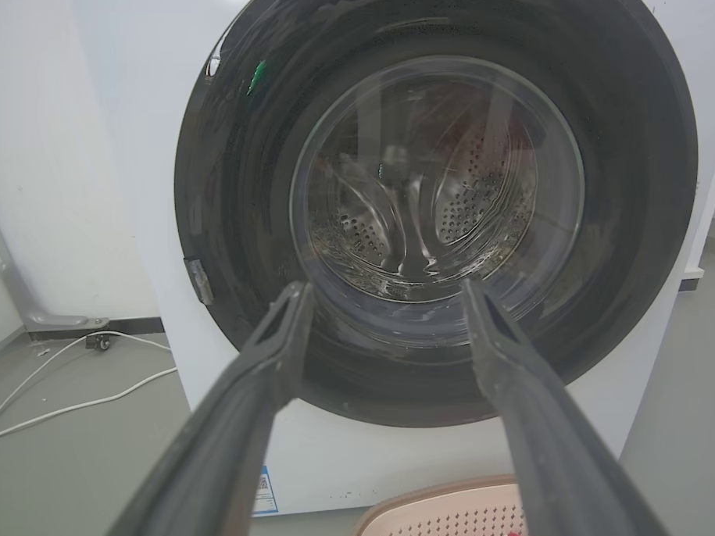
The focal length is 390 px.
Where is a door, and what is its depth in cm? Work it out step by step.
Location: (623, 194)
Endpoints: (175, 212), (690, 212)
Size in pixels = 690 - 175 = 515 px
Actual size ≈ 48.8 cm
Distance from the camera = focal length · actual size / size in pixels = 390 · 48.8 / 515 = 37.0 cm
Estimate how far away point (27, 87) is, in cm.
78.9
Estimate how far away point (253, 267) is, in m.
0.381
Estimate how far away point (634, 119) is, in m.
0.338
